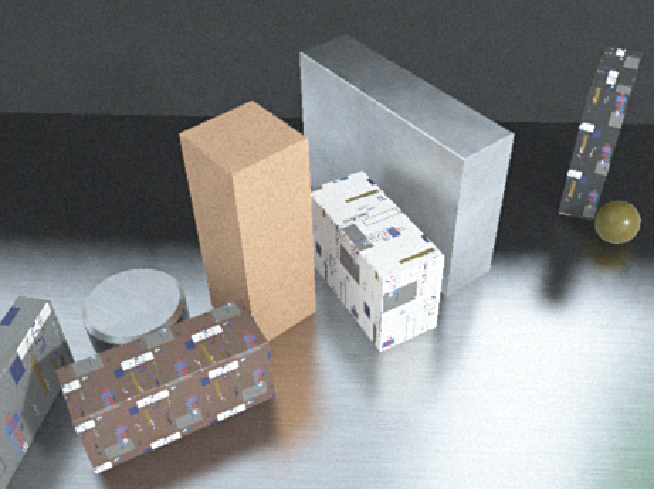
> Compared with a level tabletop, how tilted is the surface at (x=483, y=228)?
about 90 degrees
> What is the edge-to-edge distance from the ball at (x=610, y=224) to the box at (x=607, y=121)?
about 0.7 cm
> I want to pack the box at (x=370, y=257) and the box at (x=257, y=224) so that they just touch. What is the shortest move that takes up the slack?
about 2.5 cm
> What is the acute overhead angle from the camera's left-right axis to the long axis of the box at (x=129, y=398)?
about 28 degrees
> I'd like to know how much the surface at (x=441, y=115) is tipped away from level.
about 0 degrees
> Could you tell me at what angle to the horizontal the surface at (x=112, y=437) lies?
about 90 degrees
